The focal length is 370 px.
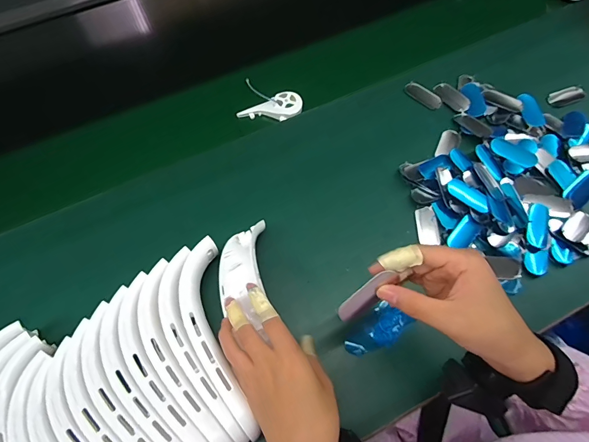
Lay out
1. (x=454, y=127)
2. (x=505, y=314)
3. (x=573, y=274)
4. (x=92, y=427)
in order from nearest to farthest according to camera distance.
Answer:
(x=505, y=314)
(x=92, y=427)
(x=573, y=274)
(x=454, y=127)

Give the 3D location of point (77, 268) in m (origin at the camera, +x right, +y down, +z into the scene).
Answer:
(-0.278, 0.061, 0.466)

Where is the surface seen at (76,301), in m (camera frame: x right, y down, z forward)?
(-0.262, 0.097, 0.440)

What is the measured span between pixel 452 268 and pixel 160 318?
0.900ft

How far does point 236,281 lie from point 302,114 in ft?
0.87

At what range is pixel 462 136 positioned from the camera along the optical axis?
49.9cm

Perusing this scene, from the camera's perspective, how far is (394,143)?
518 millimetres

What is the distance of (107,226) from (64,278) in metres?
0.08

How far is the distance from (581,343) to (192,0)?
1.96 metres

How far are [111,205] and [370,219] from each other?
0.36m

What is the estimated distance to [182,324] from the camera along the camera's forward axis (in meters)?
0.36

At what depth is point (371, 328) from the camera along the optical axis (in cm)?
40.2

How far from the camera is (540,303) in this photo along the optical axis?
421 millimetres

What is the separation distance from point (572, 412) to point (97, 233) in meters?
0.54

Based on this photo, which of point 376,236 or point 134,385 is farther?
point 376,236

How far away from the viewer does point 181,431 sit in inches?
12.64

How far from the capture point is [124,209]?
1.682ft

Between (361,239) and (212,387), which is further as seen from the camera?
(361,239)

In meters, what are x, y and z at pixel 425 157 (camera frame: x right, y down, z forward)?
(0.177, -0.086, 0.501)

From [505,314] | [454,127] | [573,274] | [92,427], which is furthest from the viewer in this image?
[454,127]

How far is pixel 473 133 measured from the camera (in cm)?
49.4

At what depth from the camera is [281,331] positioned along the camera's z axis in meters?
0.34

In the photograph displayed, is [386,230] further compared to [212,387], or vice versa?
[386,230]
